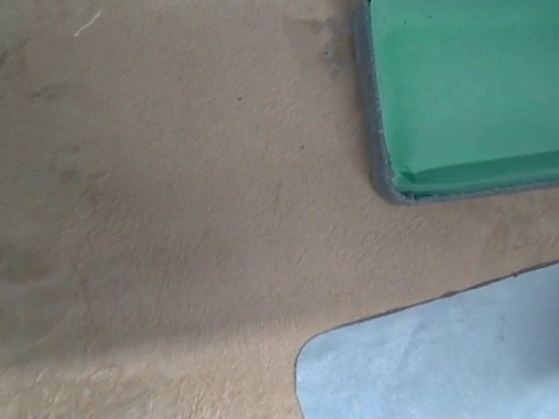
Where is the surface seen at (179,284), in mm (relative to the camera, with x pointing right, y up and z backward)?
(-29, -22, -159)

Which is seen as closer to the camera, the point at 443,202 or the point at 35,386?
the point at 35,386

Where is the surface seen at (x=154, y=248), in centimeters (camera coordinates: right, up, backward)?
(-3.6, -1.1, -15.9)

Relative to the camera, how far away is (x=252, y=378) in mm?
160

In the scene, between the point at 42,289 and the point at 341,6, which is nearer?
the point at 42,289

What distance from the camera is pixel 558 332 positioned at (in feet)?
0.579

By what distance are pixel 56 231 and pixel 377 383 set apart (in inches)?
4.17

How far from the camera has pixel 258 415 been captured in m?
0.159

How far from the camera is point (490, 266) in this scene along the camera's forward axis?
0.573 feet

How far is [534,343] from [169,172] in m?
0.132

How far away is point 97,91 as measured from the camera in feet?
0.526

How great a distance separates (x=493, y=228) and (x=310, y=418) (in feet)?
0.281

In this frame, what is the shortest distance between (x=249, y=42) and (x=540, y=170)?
101 millimetres

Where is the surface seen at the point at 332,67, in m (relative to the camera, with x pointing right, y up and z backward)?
(0.017, 0.044, -0.171)

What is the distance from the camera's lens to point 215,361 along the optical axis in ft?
0.521

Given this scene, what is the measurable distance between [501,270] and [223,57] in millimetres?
112

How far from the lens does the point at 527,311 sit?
0.175 meters

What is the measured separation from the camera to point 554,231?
0.179 metres

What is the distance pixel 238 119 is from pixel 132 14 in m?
0.042

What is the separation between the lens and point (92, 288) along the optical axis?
0.510 ft

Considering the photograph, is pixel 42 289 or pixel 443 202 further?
pixel 443 202
